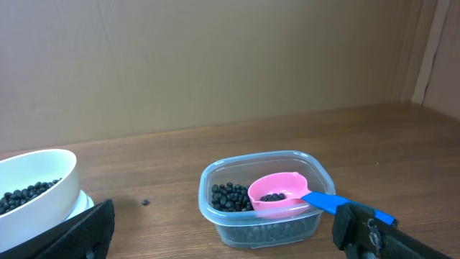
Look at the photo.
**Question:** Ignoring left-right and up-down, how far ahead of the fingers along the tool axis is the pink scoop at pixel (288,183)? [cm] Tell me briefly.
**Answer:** Roughly 18.6 centimeters ahead of the tips.

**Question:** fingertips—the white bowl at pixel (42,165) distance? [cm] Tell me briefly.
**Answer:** 40.6 centimeters in a straight line.

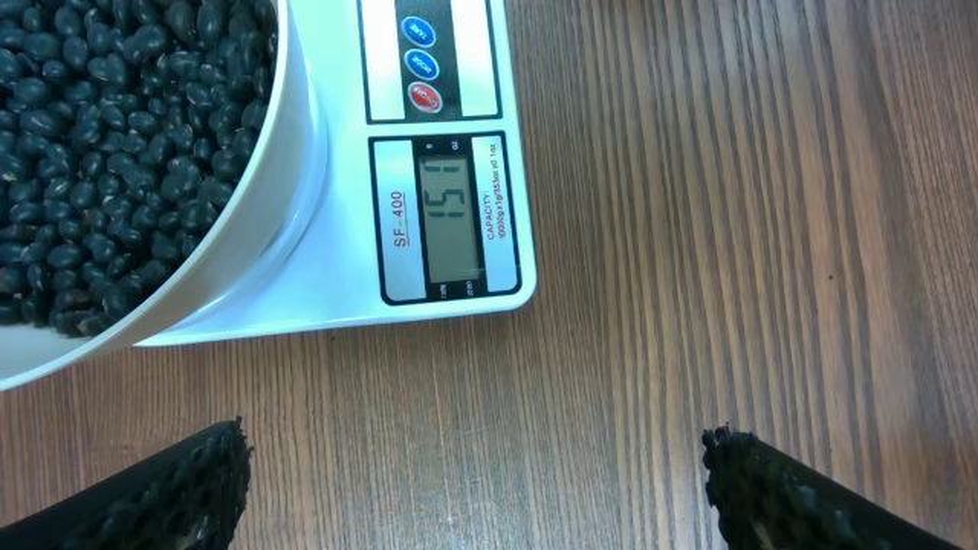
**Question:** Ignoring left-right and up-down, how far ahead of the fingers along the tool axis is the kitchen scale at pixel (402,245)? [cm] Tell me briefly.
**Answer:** Roughly 11.1 centimeters ahead of the tips.

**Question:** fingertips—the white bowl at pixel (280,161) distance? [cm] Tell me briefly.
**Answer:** 8.8 centimeters in a straight line.

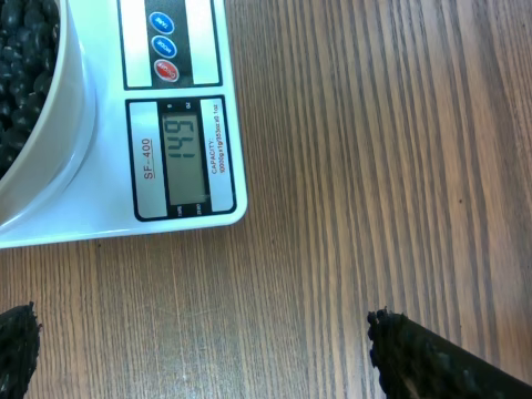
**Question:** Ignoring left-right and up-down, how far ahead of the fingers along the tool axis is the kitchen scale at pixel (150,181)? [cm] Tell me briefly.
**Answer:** Roughly 11.0 centimeters ahead of the tips.

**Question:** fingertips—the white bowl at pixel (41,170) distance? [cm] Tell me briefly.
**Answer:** 8.7 centimeters in a straight line.

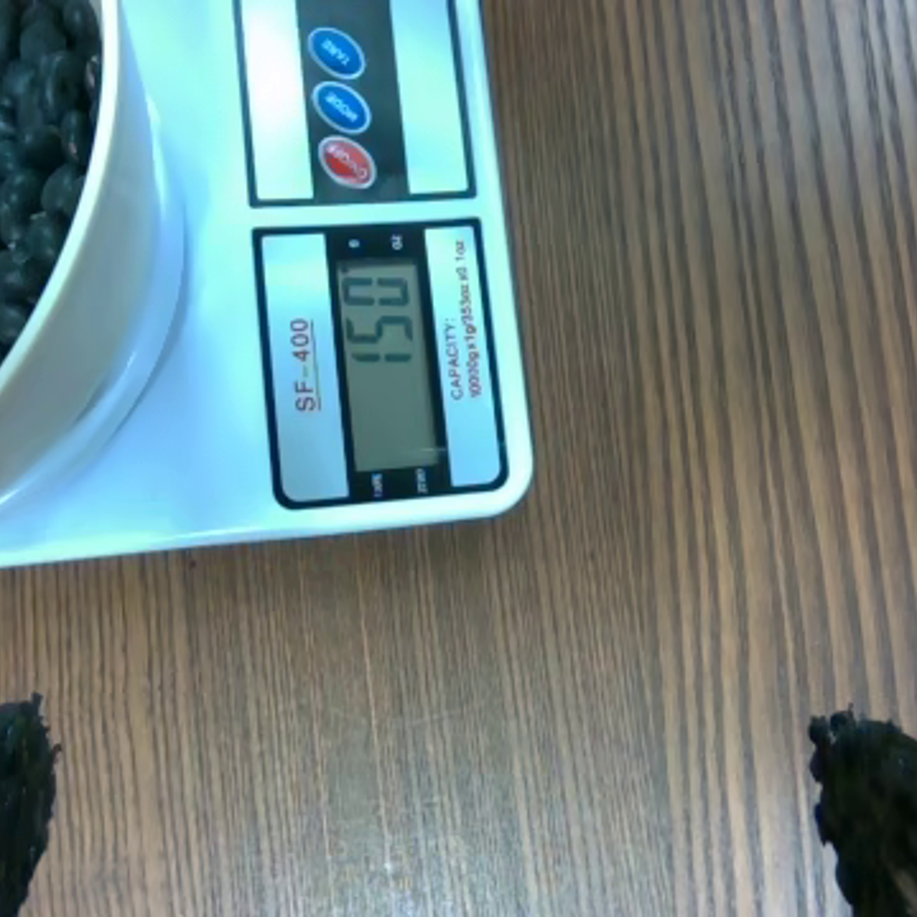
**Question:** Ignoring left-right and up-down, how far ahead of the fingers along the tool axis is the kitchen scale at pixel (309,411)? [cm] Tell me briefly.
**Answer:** Roughly 11.1 centimeters ahead of the tips.

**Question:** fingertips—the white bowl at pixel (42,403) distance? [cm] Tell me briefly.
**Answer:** 8.5 centimeters in a straight line.

